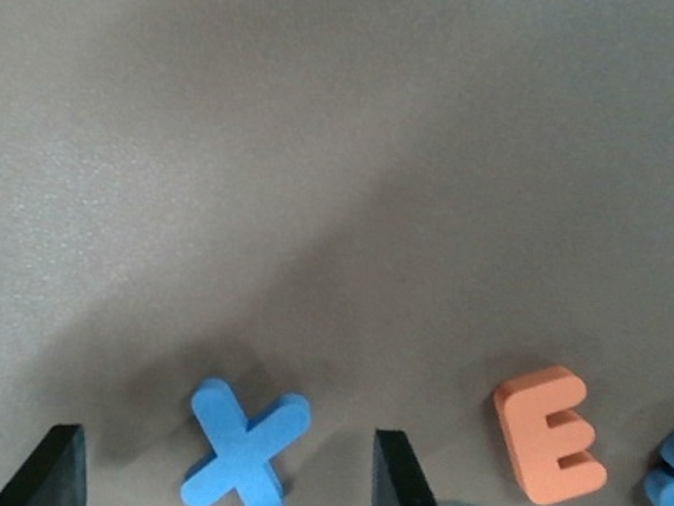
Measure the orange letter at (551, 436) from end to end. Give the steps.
Real size: about 3.3 cm
Opposite edges: (534, 373), (568, 498)
Apparent size = sqrt((568 - 534)^2 + (498 - 373)^2) = 130 px
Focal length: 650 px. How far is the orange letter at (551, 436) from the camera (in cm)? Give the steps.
Depth = focal length * real size / apparent size = 650 * 3.3 / 130 = 16.5 cm
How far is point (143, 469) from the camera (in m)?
0.167
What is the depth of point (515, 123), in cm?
15.6
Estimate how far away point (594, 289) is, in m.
0.162
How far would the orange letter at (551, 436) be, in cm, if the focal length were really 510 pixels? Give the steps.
Depth = focal length * real size / apparent size = 510 * 3.3 / 130 = 12.9 cm
